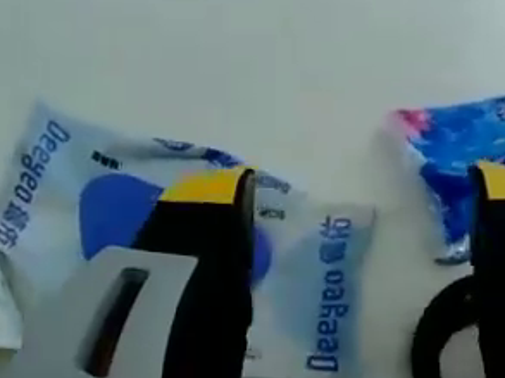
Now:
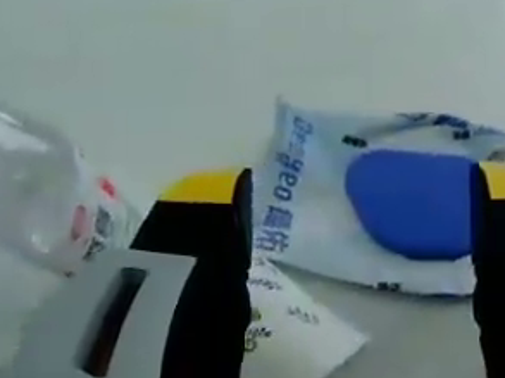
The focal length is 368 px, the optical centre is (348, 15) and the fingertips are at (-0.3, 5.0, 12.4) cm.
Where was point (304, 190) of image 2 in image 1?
[41, 197]
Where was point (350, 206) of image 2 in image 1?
[78, 223]
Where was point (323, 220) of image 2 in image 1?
[53, 230]
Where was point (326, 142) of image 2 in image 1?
[74, 154]
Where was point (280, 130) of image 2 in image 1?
[29, 131]
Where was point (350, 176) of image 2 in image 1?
[85, 194]
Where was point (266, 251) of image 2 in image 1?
[2, 244]
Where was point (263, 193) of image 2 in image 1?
[6, 190]
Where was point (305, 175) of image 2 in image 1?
[45, 182]
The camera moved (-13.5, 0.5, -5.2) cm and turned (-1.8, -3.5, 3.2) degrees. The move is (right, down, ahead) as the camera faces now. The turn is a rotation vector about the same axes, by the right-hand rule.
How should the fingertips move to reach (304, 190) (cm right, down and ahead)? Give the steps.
Match in image 1: (41, 197)
Lens distortion: too large to triangulate
Estimated depth ≈ 20.0 cm
Right of the camera ≈ -2.6 cm
Down from the camera ≈ 10.4 cm
From the fingertips = (right, down, depth) − fingertips = (-2.6, 10.4, 20.0) − (-0.3, 5.0, 12.4) = (-2.3, 5.4, 7.6) cm
Between the fingers? no
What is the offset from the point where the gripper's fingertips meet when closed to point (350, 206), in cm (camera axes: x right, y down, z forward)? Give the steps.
Match in image 1: (78, 223)
Lens distortion: too large to triangulate
Estimated depth ≈ 19.8 cm
Right of the camera ≈ 0.1 cm
Down from the camera ≈ 11.4 cm
From the fingertips = (right, down, depth) − fingertips = (0.1, 11.4, 19.8) − (-0.3, 5.0, 12.4) = (0.4, 6.4, 7.4) cm
Between the fingers? no
